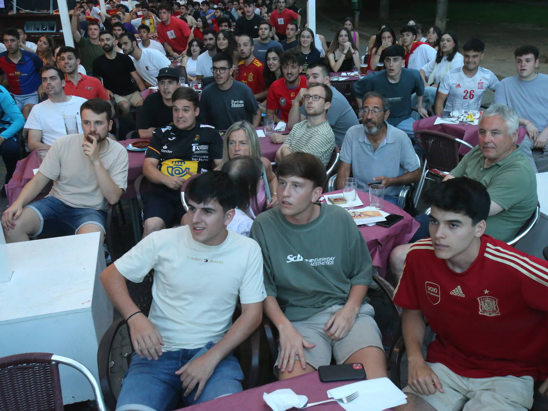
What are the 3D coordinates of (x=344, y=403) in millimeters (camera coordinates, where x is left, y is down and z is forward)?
(-243, 679, 1671)

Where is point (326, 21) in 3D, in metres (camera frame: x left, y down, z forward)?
(-3.22, -11.28, 29.90)

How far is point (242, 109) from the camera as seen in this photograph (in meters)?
5.92

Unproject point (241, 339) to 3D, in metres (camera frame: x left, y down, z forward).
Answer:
(0.15, 0.64, 2.33)

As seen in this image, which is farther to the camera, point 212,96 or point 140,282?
point 212,96

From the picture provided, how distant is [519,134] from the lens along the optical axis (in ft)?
16.7

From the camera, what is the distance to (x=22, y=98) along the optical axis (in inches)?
309

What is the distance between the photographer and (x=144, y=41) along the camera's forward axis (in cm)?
987

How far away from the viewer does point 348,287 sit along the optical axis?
2.68 m

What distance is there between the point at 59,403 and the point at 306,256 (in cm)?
132

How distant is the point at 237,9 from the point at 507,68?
10.0 metres

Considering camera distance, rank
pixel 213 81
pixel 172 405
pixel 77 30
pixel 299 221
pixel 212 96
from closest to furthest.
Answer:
pixel 172 405
pixel 299 221
pixel 212 96
pixel 213 81
pixel 77 30

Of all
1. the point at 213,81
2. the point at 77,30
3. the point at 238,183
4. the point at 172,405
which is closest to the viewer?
the point at 172,405

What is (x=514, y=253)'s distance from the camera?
6.84 feet

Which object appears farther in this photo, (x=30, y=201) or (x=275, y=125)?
(x=275, y=125)

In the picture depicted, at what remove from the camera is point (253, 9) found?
1215 cm

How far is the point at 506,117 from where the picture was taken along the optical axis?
3.40m

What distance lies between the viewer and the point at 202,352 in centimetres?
232

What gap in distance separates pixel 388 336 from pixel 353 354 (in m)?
0.57

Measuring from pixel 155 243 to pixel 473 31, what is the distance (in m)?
24.1

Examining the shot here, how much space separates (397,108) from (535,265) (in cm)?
448

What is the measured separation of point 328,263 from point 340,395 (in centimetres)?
100

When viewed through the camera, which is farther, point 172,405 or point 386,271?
point 386,271
